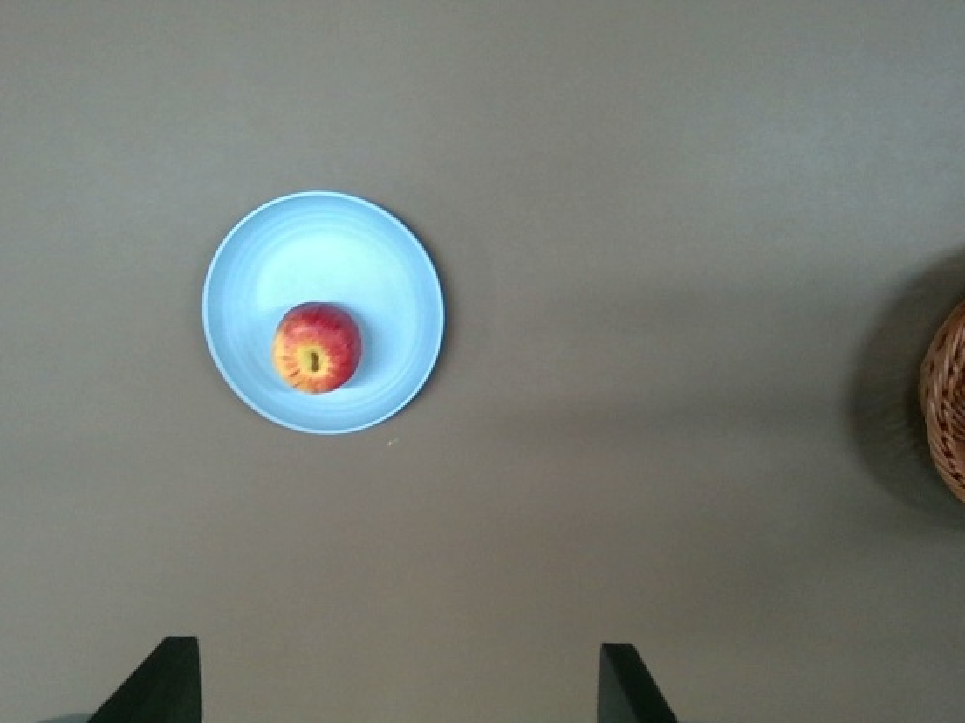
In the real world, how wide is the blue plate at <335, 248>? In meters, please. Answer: 0.198m
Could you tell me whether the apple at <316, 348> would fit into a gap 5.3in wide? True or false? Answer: true
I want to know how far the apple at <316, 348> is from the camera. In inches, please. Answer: 20.6in
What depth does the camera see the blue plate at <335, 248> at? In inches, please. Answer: 22.0in
